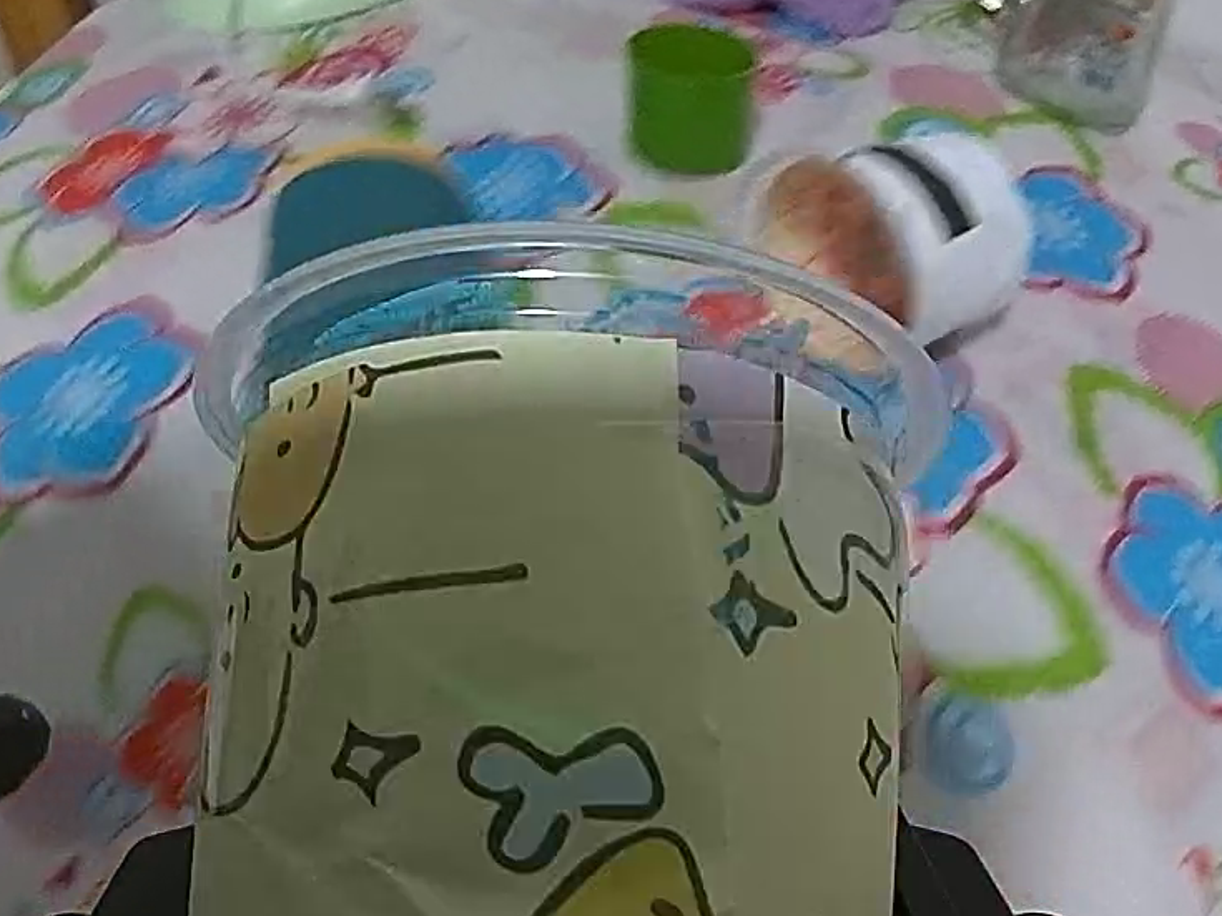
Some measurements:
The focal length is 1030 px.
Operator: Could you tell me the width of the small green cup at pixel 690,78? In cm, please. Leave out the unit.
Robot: 4.6
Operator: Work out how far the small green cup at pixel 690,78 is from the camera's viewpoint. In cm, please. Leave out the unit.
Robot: 35.3
